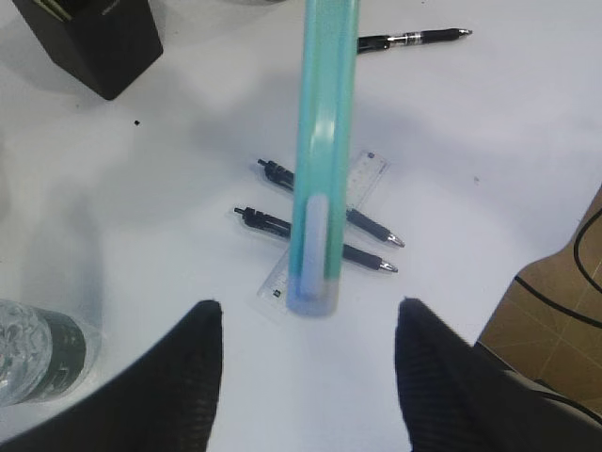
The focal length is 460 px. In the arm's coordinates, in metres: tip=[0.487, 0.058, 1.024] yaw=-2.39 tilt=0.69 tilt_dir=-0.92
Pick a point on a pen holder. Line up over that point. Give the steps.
Pen holder: pixel (109, 42)
Spot straight below the gripper: (278, 352)
Gap right in the image ≈ -0.142 m
Gap up in the image ≈ 0.237 m
Image right, in the arm's axes = (cos(yaw), sin(yaw)) = (cos(-2.39), sin(-2.39)) = (-0.731, -0.683)
Image up, in the arm's axes = (-sin(yaw), cos(yaw)) = (0.683, -0.731)
Move = gap right * image right + gap up * image up = -0.142 * (-0.731, -0.683) + 0.237 * (0.683, -0.731) = (0.266, -0.076) m
New position = tip + move = (0.487, 0.058) + (0.266, -0.076) = (0.753, -0.018) m
Length of the move = sqrt(0.266^2 + (-0.076)^2) = 0.277 m
Lined up already (within 0.02 m)? 0.277 >= 0.02, so no
